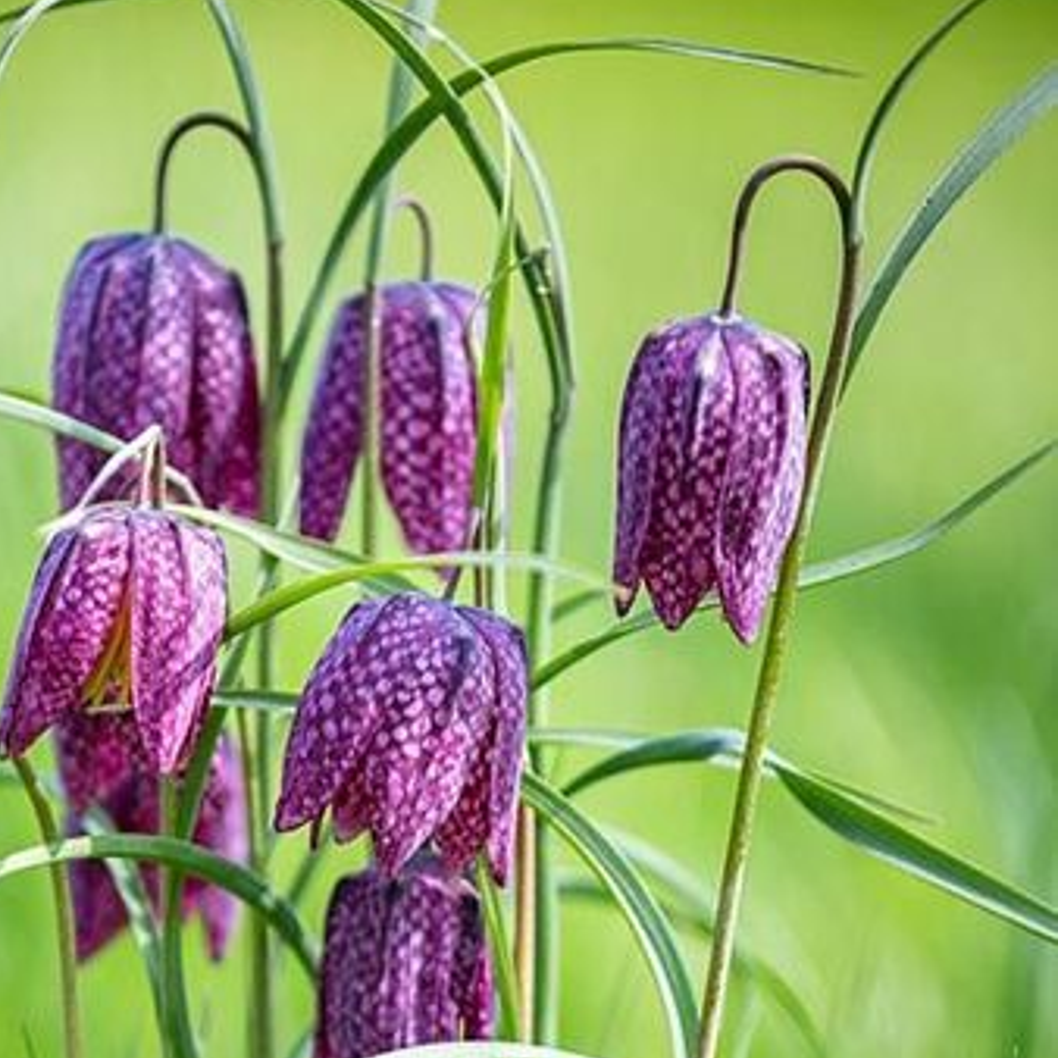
1. If I drew a straight line from the flower petal @ (427, 411) to pixel (402, 455), how long would it be?
approx. 0.8 cm
2. Say the depth of the drooping bell-shaped flower @ (708, 467).
approx. 57.0 cm
3. what is distance of the flower petal @ (427, 411) to the camera
approx. 62.4 cm
